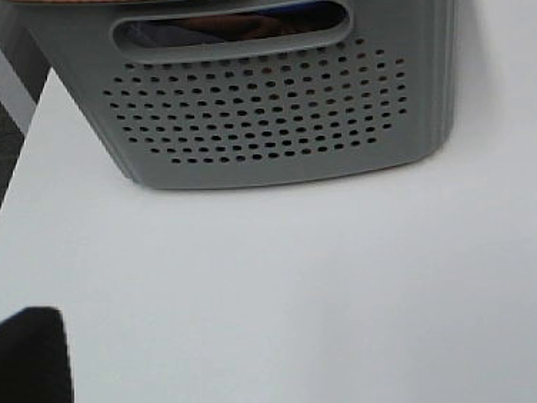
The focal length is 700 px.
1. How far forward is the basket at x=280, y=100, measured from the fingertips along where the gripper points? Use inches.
11.3 in
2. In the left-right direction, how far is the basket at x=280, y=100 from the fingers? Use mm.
Left 34 mm
